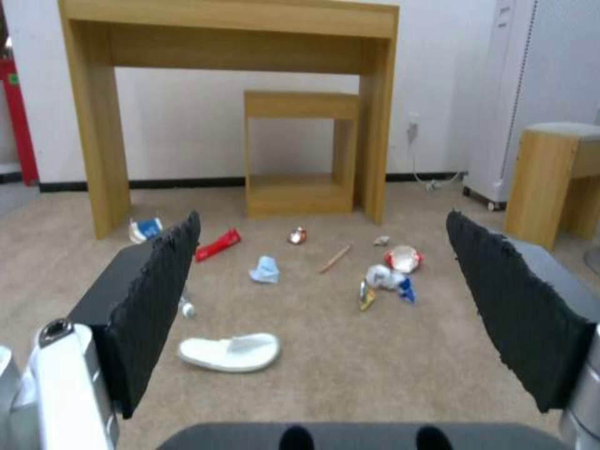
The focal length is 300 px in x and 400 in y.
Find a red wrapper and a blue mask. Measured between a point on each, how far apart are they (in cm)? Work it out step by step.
Red wrapper: at (217, 244), depth ≈ 125.6 cm
Blue mask: at (265, 270), depth ≈ 108.5 cm
Offset across the image ≈ 22.9 cm
Depth offset = 125.6 - 108.5 = 17.1 cm
Straight-line distance = √(offset across the image² + depth offset²) = √(22.9² + 17.1²) = 28.6 cm
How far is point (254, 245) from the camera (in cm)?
133.5
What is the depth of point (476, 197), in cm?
195.1
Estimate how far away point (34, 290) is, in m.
1.012
